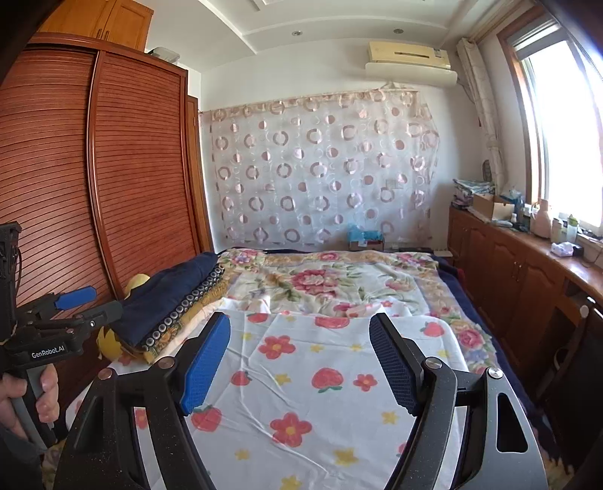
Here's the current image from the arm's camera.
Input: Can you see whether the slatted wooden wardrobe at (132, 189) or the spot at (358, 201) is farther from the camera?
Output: The spot at (358, 201)
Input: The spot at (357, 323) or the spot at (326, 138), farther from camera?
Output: The spot at (326, 138)
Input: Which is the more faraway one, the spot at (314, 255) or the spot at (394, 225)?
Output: The spot at (394, 225)
